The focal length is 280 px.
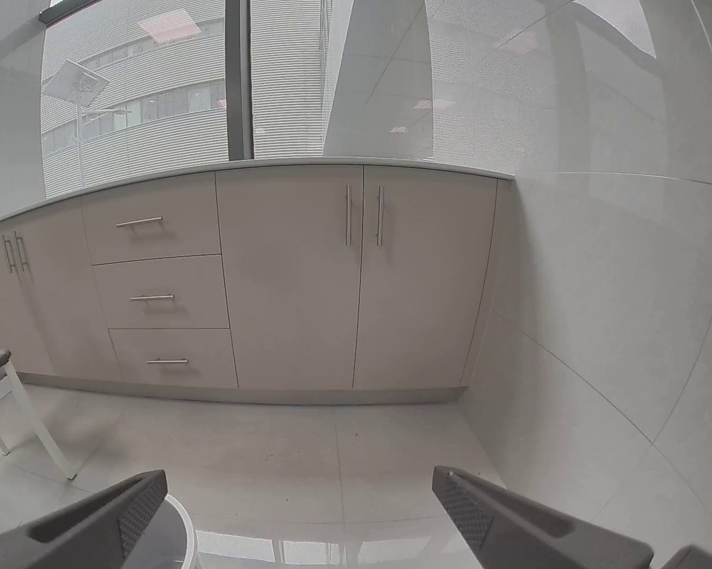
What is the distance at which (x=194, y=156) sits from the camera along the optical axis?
106.7 cm

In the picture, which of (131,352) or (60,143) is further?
(60,143)

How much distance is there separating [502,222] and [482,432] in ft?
2.095

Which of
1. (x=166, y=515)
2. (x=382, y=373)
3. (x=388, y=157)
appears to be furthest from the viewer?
(x=388, y=157)

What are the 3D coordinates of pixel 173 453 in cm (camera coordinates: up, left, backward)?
(-49.8, 53.0, -62.5)

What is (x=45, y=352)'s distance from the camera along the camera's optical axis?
0.663m

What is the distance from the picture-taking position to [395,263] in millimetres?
788

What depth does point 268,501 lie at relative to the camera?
0.547 metres

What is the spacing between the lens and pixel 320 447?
0.752 meters

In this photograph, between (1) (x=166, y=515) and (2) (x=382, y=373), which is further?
(2) (x=382, y=373)

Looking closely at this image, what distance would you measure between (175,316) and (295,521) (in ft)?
2.183

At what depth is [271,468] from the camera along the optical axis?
0.653 metres

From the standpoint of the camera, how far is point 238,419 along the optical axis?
32.35 inches

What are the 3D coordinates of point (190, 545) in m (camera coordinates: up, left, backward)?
(-0.360, 0.213, -0.240)

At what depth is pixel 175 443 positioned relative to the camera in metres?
0.667

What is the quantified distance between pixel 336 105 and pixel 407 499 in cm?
140.6

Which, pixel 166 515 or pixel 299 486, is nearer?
pixel 166 515

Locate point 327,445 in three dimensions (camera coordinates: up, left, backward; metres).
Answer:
(-0.484, 0.071, -0.769)

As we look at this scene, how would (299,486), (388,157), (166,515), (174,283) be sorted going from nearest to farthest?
(166,515) → (299,486) → (174,283) → (388,157)

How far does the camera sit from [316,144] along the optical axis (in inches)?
44.63

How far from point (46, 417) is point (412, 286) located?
1.438 metres

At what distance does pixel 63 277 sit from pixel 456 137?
148.4cm

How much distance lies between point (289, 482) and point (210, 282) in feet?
1.963
